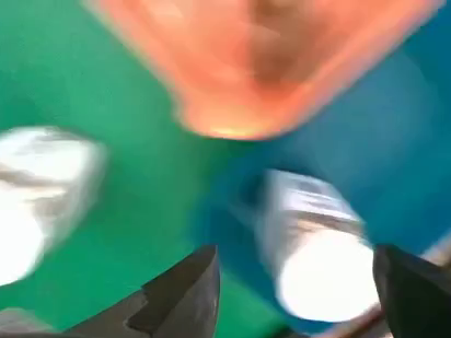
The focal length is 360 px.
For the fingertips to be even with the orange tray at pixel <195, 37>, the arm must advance 136 mm.
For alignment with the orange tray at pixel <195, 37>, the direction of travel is left.
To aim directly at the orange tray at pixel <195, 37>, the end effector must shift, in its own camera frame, up.
